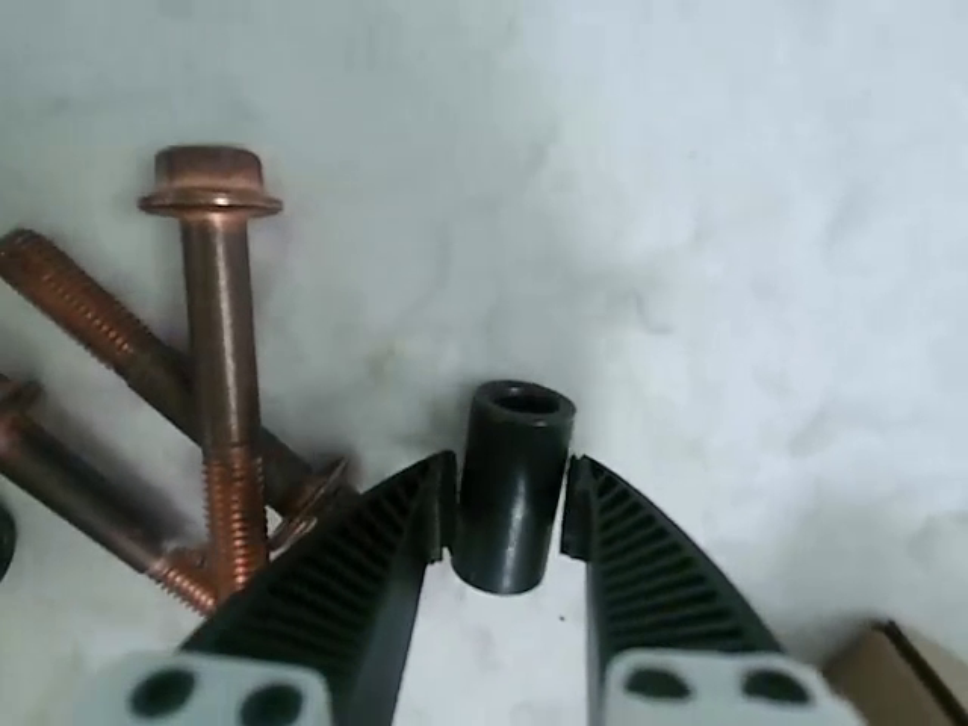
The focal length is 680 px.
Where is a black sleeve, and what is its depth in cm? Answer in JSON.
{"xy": [515, 454], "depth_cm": 11.9}
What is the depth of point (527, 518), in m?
0.123
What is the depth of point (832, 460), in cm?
13.5
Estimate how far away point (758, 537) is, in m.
0.142
